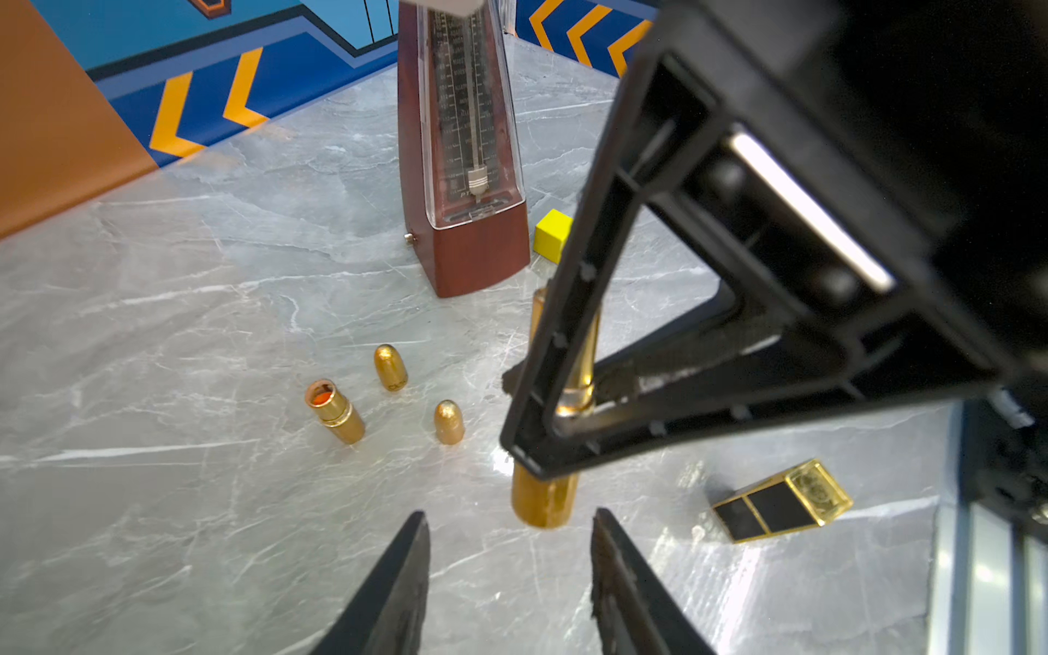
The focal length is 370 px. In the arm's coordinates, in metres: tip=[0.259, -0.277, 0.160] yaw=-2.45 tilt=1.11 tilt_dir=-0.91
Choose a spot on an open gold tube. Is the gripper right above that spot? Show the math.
Open gold tube: pixel (334, 411)
Going straight down, the gripper lands at: (513, 528)
Error right in the image ≈ -0.098 m
Error up in the image ≈ 0.070 m
Image right, in the arm's axes = (cos(yaw), sin(yaw)) = (cos(-2.45), sin(-2.45)) = (-0.770, -0.638)
Image up, in the arm's axes = (-sin(yaw), cos(yaw)) = (0.638, -0.770)
Move = error right × image right + error up × image up = -0.098 × (-0.770, -0.638) + 0.070 × (0.638, -0.770) = (0.120, 0.009) m
Target = tip + move = (0.259, -0.277) + (0.120, 0.009) = (0.379, -0.268) m
Length of the move = √(0.120² + 0.009²) = 0.120 m
Lined up (within 0.02 m)? 0.120 ≥ 0.02, so no
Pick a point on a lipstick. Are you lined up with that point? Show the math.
Lipstick: pixel (545, 499)
Going straight down, the gripper lands at: (513, 528)
Error right in the image ≈ 0.007 m
Error up in the image ≈ 0.006 m
Image right, in the arm's axes = (cos(yaw), sin(yaw)) = (cos(-2.45), sin(-2.45)) = (-0.770, -0.638)
Image up, in the arm's axes = (-sin(yaw), cos(yaw)) = (0.638, -0.770)
Move = error right × image right + error up × image up = 0.007 × (-0.770, -0.638) + 0.006 × (0.638, -0.770) = (-0.002, -0.009) m
Target = tip + move = (0.259, -0.277) + (-0.002, -0.009) = (0.257, -0.286) m
Length of the move = √((-0.002)² + (-0.009)²) = 0.009 m
Lined up (within 0.02 m)? 0.009 < 0.02, so yes
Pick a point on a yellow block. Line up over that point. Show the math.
Yellow block: pixel (552, 236)
Going straight down, the gripper lands at: (513, 528)
Error right in the image ≈ 0.041 m
Error up in the image ≈ 0.233 m
Image right, in the arm's axes = (cos(yaw), sin(yaw)) = (cos(-2.45), sin(-2.45)) = (-0.770, -0.638)
Image up, in the arm's axes = (-sin(yaw), cos(yaw)) = (0.638, -0.770)
Move = error right × image right + error up × image up = 0.041 × (-0.770, -0.638) + 0.233 × (0.638, -0.770) = (0.117, -0.206) m
Target = tip + move = (0.259, -0.277) + (0.117, -0.206) = (0.376, -0.483) m
Length of the move = √(0.117² + (-0.206)²) = 0.237 m
Lined up to begin with (within 0.02 m)? 0.237 ≥ 0.02, so no
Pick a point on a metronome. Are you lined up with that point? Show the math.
Metronome: pixel (459, 171)
Going straight down, the gripper lands at: (513, 528)
Error right in the image ≈ -0.035 m
Error up in the image ≈ 0.216 m
Image right, in the arm's axes = (cos(yaw), sin(yaw)) = (cos(-2.45), sin(-2.45)) = (-0.770, -0.638)
Image up, in the arm's axes = (-sin(yaw), cos(yaw)) = (0.638, -0.770)
Move = error right × image right + error up × image up = -0.035 × (-0.770, -0.638) + 0.216 × (0.638, -0.770) = (0.165, -0.144) m
Target = tip + move = (0.259, -0.277) + (0.165, -0.144) = (0.424, -0.421) m
Length of the move = √(0.165² + (-0.144)²) = 0.219 m
Lined up (within 0.02 m)? 0.219 ≥ 0.02, so no
